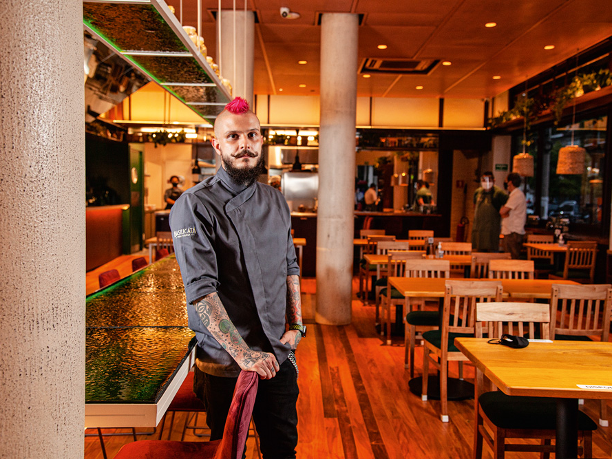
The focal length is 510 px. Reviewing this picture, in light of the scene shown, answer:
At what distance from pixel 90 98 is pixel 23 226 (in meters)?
8.92

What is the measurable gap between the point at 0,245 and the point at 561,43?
7969 mm

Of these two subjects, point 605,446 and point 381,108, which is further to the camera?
point 381,108

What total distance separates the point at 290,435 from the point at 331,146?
472 cm

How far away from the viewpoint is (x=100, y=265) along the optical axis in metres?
11.0

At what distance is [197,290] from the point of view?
1649 mm

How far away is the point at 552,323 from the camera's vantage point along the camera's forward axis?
3461mm

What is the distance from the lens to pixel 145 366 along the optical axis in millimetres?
1750

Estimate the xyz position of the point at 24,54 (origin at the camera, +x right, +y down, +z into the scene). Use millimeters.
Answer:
(-458, -284, 831)

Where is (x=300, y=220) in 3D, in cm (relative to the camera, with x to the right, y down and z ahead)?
(-11, -17, 990)

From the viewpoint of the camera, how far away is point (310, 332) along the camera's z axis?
234 inches

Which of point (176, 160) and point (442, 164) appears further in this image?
point (176, 160)

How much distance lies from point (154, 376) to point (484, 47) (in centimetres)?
718

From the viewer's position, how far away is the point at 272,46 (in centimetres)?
756

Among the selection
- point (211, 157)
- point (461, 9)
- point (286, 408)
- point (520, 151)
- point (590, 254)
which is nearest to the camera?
point (286, 408)

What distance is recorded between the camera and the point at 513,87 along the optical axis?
10345mm

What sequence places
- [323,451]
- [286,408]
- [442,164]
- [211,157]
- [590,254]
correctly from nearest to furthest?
1. [286,408]
2. [323,451]
3. [590,254]
4. [442,164]
5. [211,157]

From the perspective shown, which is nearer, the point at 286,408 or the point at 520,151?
the point at 286,408

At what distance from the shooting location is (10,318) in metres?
0.83

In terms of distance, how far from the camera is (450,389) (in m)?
4.18

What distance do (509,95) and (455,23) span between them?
4849 mm

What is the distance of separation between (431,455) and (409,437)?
0.87ft

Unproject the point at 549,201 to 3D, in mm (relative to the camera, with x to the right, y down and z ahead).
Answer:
(4521, -525, 9476)
